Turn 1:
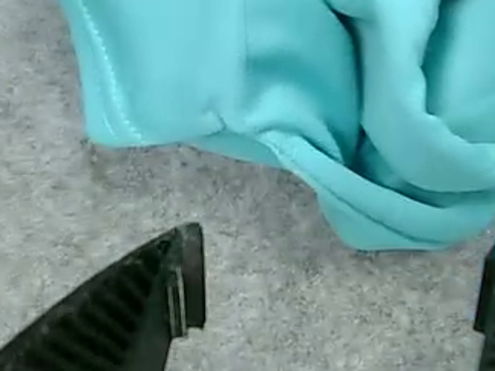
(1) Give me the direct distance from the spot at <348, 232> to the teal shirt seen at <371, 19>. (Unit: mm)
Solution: About 69 millimeters.
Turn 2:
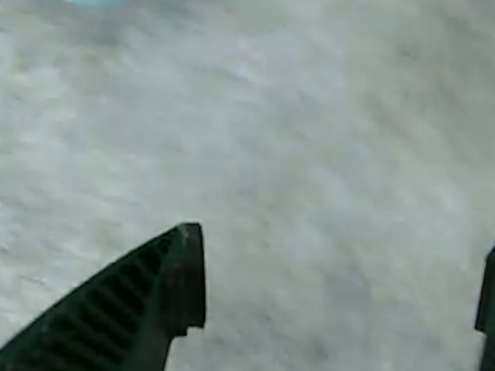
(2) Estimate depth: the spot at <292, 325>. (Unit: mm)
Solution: About 249 millimeters.
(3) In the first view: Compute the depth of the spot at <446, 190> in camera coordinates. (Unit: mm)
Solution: About 195 millimeters.
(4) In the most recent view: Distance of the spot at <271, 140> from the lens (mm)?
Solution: About 214 millimeters.
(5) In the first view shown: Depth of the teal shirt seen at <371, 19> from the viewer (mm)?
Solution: About 164 millimeters.
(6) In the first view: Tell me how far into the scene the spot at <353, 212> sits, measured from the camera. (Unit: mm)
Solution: About 195 millimeters.
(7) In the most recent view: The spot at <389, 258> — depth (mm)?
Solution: About 237 millimeters.
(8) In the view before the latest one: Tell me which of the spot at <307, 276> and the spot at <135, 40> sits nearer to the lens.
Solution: The spot at <135, 40>.
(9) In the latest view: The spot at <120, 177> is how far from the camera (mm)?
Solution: About 218 millimeters.
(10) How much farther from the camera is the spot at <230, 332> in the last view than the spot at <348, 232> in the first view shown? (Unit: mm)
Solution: 41 millimeters.
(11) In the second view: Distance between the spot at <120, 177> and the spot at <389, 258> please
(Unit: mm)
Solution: About 93 millimeters.
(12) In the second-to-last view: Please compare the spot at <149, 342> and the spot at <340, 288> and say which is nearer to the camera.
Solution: The spot at <149, 342>.
